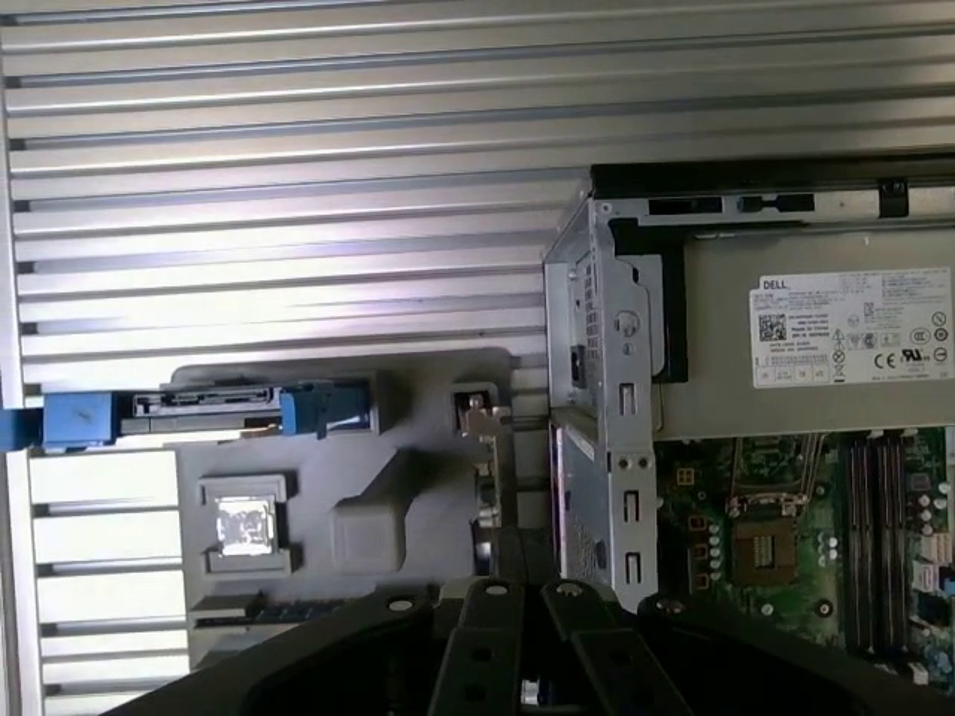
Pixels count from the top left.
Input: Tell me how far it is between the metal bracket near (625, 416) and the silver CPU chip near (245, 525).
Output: 10.4 in
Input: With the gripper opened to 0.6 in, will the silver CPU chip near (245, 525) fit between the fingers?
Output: Nope
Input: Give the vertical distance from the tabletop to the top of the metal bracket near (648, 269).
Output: 6.6 in
